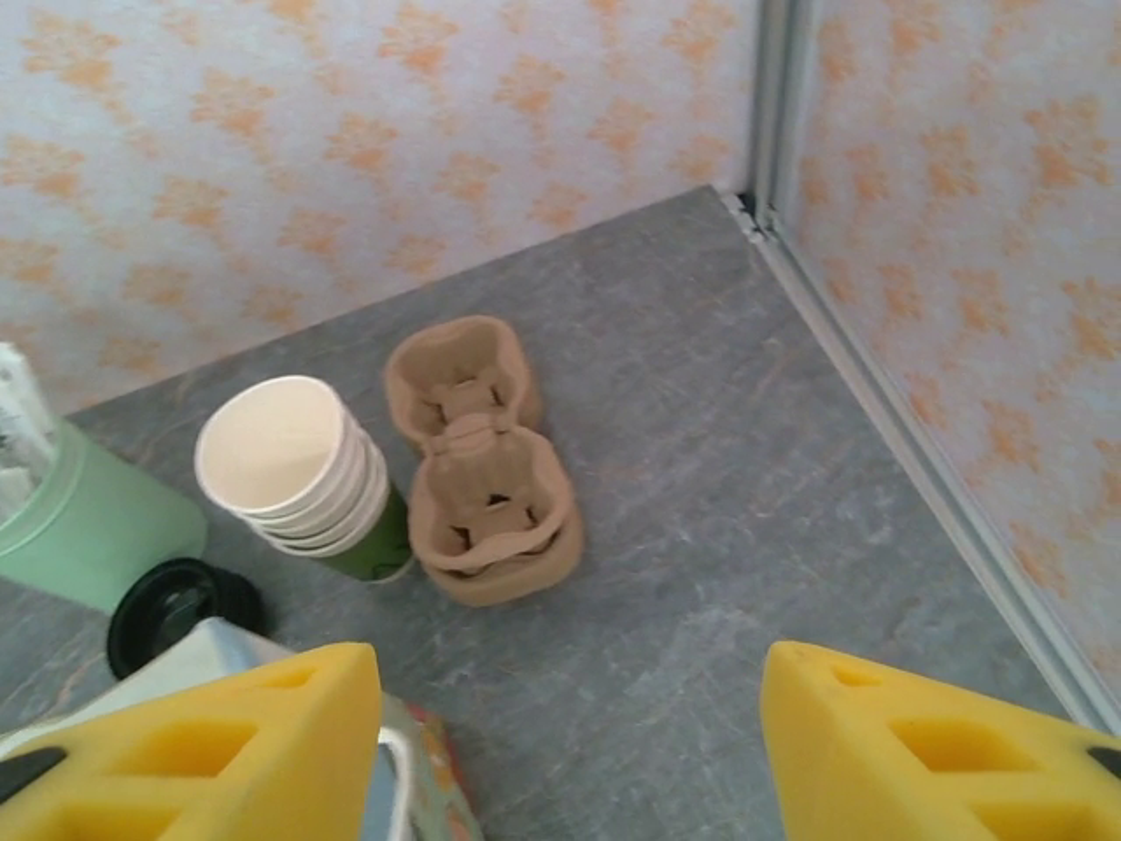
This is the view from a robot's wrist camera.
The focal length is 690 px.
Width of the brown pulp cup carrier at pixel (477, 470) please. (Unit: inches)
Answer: about 3.6 in
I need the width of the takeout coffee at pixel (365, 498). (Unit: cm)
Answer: about 8.3 cm
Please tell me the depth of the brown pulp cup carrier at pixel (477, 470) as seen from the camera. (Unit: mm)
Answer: about 471 mm
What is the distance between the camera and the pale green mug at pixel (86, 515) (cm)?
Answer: about 45.5 cm
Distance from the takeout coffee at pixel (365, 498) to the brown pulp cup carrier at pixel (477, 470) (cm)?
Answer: about 8.3 cm
